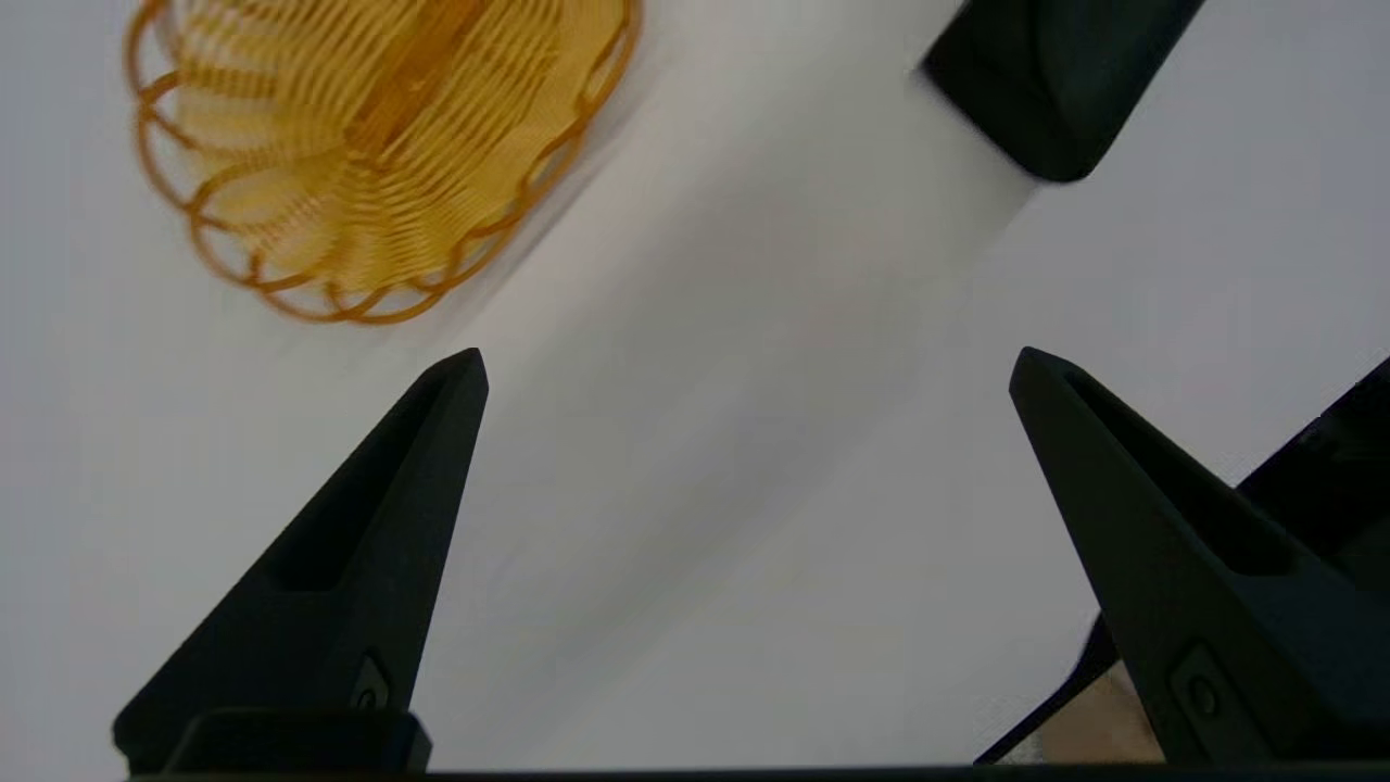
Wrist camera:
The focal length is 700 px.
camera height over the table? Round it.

It's 28 cm up.

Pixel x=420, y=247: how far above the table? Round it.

It's 3 cm up.

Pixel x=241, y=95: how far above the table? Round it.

It's 3 cm up.

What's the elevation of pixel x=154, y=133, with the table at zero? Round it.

It's 5 cm up.

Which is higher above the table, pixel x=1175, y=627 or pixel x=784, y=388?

Pixel x=1175, y=627 is higher.

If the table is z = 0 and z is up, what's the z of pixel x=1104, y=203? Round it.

Its height is 0 cm.

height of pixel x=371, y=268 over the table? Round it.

It's 3 cm up.

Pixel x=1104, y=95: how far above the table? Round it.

Its height is 4 cm.

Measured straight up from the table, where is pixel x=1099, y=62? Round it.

It's 4 cm up.

